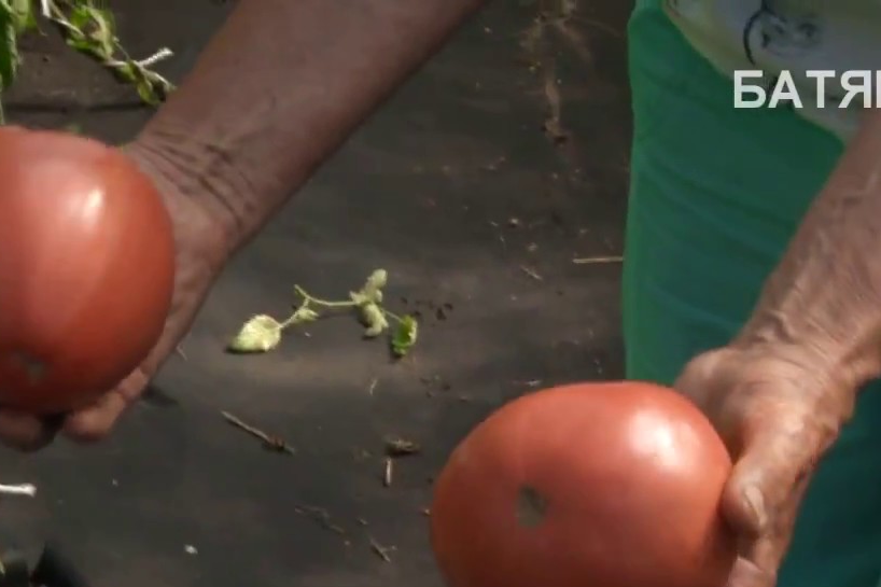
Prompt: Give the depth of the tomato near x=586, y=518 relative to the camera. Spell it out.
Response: eight hundred ninety-eight millimetres

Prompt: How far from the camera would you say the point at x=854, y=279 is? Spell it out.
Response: nine hundred twenty-four millimetres

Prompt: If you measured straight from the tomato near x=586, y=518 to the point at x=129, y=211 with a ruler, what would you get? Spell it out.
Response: two hundred forty-seven millimetres

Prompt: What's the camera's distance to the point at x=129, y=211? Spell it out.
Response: one thousand one millimetres

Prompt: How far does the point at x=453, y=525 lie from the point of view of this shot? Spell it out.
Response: nine hundred thirty-three millimetres

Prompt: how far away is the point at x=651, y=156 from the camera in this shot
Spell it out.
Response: one thousand one hundred twenty millimetres

